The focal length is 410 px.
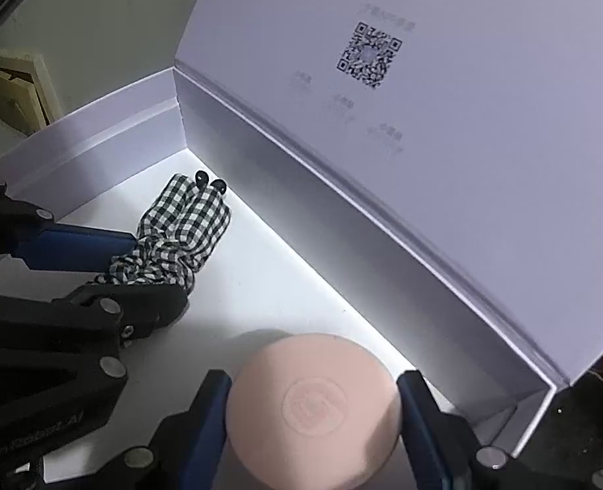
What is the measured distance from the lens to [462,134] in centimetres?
10.7

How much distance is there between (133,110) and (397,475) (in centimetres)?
20.7

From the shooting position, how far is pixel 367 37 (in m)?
0.121

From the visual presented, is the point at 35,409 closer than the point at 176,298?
Yes

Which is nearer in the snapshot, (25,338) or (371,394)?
(25,338)

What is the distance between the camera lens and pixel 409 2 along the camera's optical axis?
109 millimetres

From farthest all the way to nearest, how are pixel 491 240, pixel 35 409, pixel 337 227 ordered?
pixel 337 227, pixel 491 240, pixel 35 409

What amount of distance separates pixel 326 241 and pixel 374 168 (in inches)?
1.66

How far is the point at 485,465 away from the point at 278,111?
0.441 ft

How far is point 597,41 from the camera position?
0.076 metres

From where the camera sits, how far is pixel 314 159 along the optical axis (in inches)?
5.67

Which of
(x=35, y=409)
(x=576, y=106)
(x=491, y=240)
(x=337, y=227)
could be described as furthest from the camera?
(x=337, y=227)

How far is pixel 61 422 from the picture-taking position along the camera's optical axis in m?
0.068

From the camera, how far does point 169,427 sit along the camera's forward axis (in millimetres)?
86

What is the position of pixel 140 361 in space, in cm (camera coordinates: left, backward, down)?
(6.7, -15.4, 4.7)

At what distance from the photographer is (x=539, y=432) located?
14.1 centimetres

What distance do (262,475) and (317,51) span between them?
0.445 ft

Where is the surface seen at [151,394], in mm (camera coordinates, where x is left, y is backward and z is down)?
(60, -146, 58)

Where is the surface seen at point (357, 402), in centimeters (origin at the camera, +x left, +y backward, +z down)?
(-1.5, -10.3, 4.2)

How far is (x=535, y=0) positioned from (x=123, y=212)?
20.5cm

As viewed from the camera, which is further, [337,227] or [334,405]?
[337,227]

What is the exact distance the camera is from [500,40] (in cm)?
9.4

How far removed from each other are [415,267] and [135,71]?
476 millimetres
